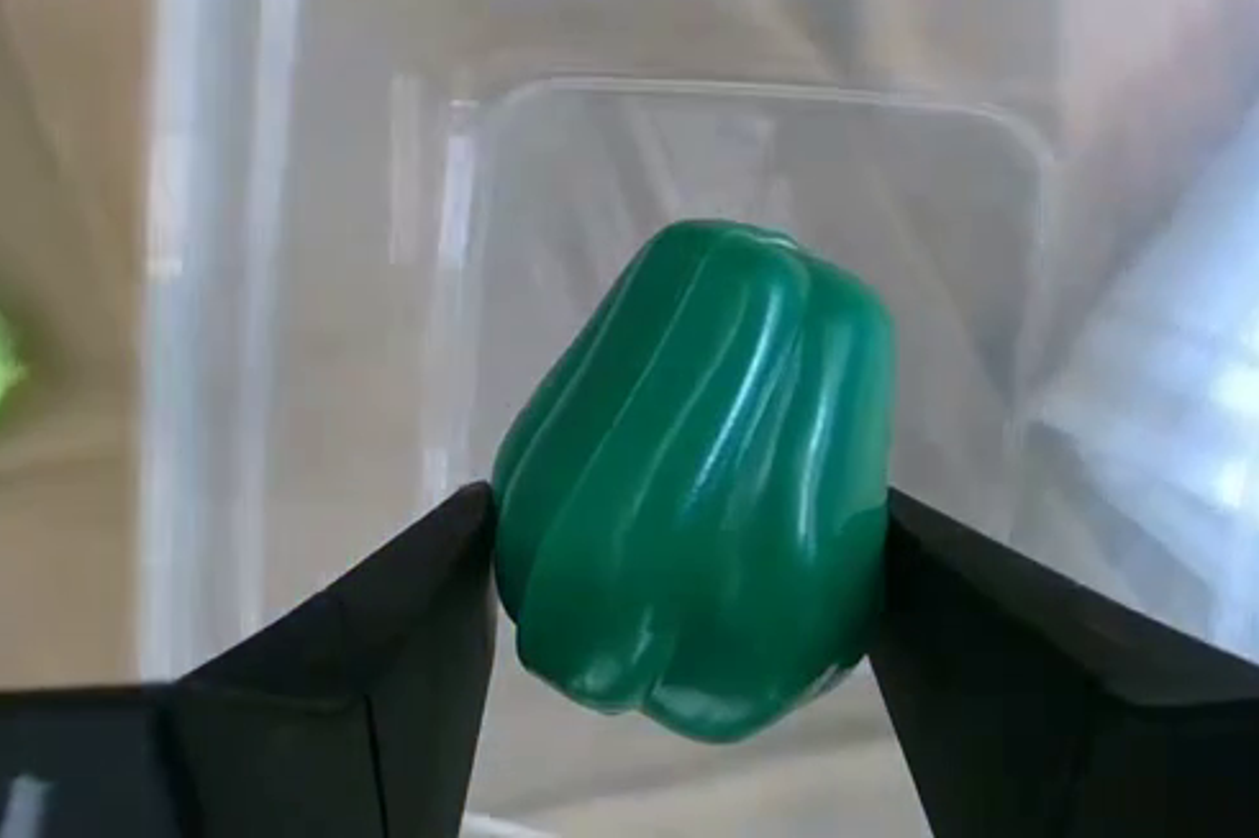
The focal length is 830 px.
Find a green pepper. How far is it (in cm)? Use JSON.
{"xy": [691, 462], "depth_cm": 8.6}
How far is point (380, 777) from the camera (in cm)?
6.4
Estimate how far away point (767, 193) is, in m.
0.18
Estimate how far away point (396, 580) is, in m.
0.08
